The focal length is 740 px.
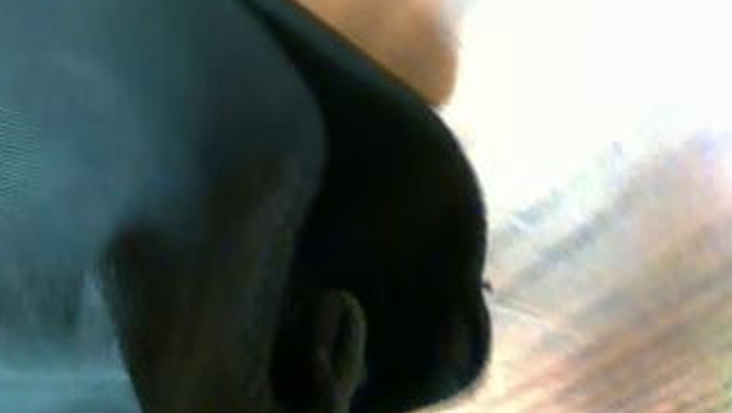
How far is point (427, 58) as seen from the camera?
0.082 m

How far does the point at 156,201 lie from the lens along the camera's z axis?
101mm

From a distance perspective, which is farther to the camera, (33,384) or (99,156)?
(33,384)

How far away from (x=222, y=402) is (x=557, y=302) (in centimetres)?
5.0

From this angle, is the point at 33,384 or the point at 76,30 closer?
the point at 76,30

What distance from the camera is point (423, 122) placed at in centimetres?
8.8

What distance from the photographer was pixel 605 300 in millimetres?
106

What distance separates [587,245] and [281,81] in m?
0.043

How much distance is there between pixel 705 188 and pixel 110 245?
7.8 cm

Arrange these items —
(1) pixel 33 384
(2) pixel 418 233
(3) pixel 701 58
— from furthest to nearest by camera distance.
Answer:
(1) pixel 33 384, (2) pixel 418 233, (3) pixel 701 58

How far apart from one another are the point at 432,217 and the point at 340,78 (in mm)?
24

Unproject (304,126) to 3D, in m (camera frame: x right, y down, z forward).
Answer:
(-0.007, -0.010, 0.088)

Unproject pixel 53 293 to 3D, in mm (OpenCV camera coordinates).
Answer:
(-52, 15, 119)

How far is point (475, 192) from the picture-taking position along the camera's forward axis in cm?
9.5

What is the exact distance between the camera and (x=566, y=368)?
11.8 centimetres

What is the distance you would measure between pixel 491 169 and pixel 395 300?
2.5cm

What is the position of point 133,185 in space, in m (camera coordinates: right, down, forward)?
(-0.032, -0.003, 0.100)

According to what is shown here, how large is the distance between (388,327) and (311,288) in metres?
0.014

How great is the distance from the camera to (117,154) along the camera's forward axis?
0.316ft

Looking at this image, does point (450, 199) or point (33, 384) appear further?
point (33, 384)

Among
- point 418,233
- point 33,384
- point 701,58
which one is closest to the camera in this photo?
point 701,58

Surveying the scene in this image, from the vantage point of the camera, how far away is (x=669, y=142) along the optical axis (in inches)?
3.42

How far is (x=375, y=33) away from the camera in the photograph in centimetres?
8.0
